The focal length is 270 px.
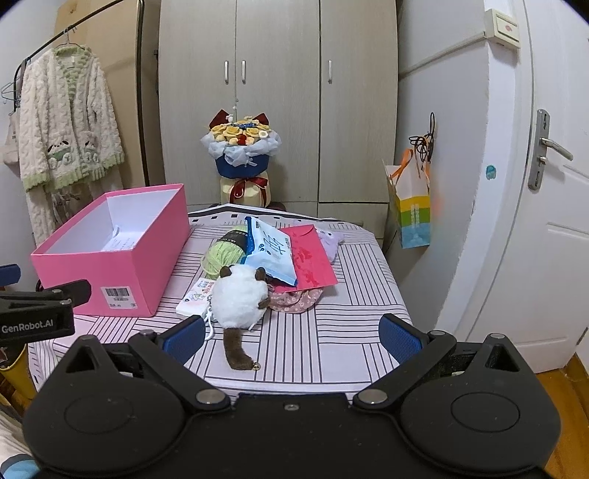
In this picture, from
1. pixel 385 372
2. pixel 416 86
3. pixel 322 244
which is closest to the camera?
pixel 385 372

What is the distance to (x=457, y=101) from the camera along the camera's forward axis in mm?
589

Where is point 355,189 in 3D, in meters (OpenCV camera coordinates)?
(0.298, -0.306, 1.227)

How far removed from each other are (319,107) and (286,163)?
0.944 feet

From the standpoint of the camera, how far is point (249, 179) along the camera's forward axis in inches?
38.68

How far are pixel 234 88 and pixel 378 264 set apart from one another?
37.50 inches

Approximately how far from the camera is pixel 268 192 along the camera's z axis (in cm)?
107.2

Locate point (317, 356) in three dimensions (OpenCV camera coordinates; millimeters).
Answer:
(31, 119, 308)

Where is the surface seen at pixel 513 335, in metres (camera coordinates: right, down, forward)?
(0.837, 0.300, 0.746)

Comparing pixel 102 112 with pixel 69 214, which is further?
pixel 69 214

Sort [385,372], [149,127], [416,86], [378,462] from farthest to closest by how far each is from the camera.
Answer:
[149,127]
[416,86]
[385,372]
[378,462]

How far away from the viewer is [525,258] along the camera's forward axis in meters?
0.604

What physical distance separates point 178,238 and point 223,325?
246 mm

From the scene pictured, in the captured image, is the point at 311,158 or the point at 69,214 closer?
the point at 311,158

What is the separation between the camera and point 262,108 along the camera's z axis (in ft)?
3.386

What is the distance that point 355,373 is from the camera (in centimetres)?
28.5

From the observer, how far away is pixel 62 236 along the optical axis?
361mm

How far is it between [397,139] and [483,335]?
920mm

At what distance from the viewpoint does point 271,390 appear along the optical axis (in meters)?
0.264

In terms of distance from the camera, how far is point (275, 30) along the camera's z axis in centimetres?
85.5

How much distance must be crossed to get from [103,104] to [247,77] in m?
0.701

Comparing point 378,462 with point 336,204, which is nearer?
point 378,462

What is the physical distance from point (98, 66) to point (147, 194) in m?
1.010
